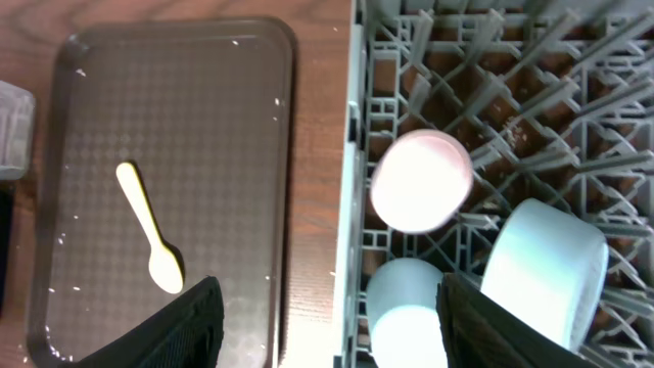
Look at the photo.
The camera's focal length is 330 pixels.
### Which is closest to the pincers, the pink cup or the spoon?
pink cup

